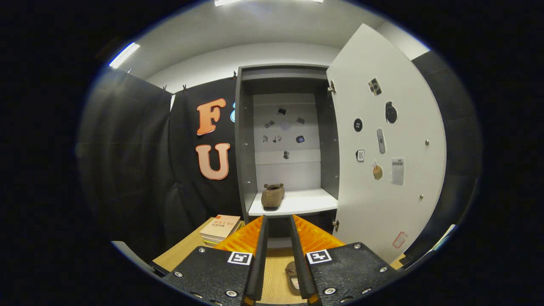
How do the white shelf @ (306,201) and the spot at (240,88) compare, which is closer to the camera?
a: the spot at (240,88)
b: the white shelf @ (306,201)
a
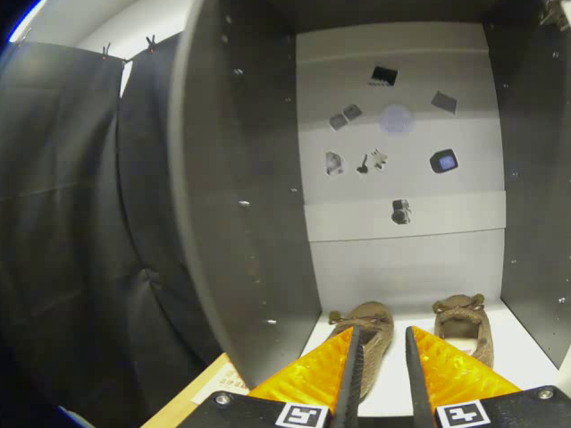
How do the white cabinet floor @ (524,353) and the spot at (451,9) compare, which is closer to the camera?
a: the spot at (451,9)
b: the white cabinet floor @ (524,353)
b
